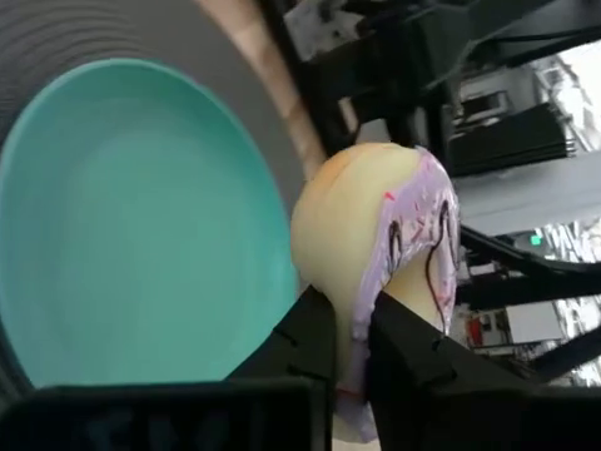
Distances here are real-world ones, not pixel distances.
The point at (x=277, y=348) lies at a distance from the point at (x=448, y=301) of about 65 mm.
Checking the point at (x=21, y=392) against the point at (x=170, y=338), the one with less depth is the point at (x=21, y=392).
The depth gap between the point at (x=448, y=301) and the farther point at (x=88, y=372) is 46 mm.
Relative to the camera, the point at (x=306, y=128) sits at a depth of 433 mm.
